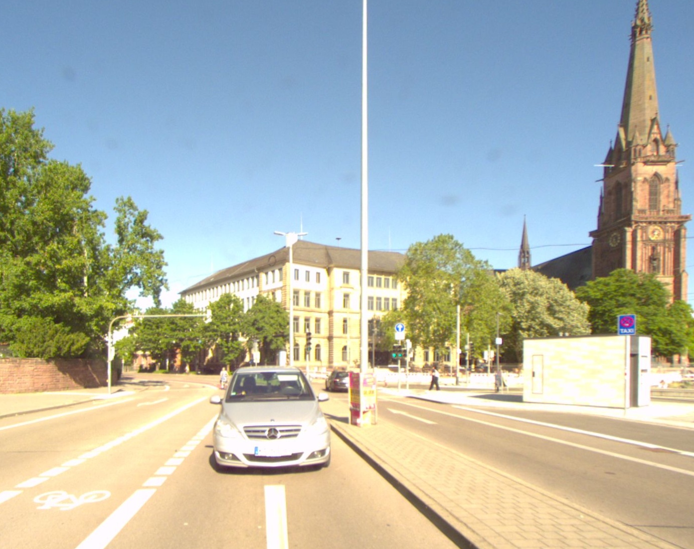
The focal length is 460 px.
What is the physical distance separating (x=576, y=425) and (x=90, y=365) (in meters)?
32.5

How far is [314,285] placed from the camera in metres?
80.9

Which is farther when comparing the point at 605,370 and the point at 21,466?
the point at 605,370

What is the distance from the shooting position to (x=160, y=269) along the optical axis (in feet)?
123

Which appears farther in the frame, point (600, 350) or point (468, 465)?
point (600, 350)

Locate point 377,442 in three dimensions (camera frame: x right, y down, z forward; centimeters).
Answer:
(59, 332, 885)

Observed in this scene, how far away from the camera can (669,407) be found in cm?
2068

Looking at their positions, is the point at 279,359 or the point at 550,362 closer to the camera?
the point at 550,362

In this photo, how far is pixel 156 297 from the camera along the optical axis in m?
34.4

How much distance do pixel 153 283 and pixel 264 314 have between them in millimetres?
32359

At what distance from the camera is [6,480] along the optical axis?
19.3 ft

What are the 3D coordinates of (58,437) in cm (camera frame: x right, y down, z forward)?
(-743, 406, 1014)

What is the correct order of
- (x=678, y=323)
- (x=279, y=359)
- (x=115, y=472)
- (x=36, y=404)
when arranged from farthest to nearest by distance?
(x=678, y=323) → (x=279, y=359) → (x=36, y=404) → (x=115, y=472)

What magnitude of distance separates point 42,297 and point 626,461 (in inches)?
1269

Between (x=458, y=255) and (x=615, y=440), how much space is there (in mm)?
61520

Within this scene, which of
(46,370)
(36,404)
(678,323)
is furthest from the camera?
(678,323)

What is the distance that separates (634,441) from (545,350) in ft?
32.5

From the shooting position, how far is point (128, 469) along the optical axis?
673 centimetres

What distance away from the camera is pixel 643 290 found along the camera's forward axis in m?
88.8

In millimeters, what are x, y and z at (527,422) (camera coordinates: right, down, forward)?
(5470, 4622, 14721)

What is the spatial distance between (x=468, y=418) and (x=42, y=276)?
29284 millimetres

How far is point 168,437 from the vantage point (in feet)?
33.8

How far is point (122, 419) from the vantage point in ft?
45.7
